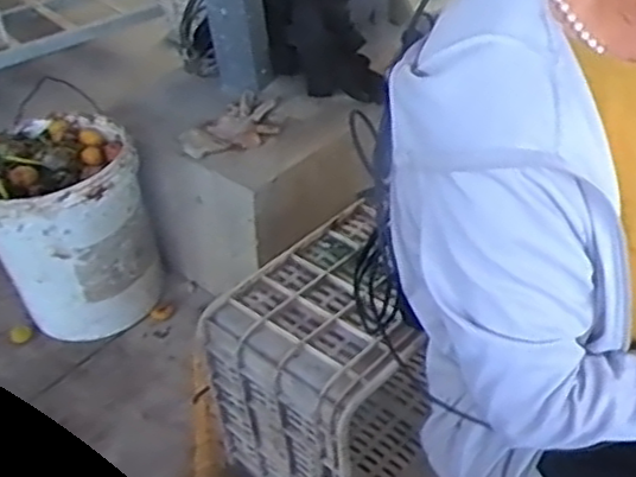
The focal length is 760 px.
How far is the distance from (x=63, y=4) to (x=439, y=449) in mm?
2370

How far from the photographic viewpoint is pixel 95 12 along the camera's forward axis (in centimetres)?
258.5

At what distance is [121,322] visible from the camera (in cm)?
149.5

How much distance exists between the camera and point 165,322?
1.518m

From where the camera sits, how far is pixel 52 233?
4.337ft

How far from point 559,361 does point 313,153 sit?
780mm

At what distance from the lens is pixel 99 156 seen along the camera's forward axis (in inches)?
55.26

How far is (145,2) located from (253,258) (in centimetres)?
146.3

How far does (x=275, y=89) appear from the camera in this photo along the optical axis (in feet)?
4.711

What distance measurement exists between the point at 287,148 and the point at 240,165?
0.293ft

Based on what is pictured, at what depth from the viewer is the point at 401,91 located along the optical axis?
0.648 meters

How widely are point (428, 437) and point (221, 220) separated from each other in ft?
2.172

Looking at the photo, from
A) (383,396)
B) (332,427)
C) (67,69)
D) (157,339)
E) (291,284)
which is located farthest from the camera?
(67,69)

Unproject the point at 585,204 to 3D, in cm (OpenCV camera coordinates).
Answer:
(21.1, -2.7, 59.3)

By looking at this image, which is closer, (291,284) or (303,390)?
(303,390)

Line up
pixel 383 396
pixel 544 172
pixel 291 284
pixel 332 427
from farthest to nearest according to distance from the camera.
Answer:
pixel 383 396, pixel 291 284, pixel 332 427, pixel 544 172

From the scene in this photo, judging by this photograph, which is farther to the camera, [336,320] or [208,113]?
[208,113]

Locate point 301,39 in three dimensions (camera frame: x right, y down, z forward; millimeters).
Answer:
(-29, -367, 1411)

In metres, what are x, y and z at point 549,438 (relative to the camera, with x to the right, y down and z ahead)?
(0.206, 0.178, 0.670)

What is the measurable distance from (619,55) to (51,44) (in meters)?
2.000

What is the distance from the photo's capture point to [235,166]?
53.33 inches

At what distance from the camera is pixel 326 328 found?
98.4 cm

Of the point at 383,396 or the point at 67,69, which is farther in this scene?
the point at 67,69
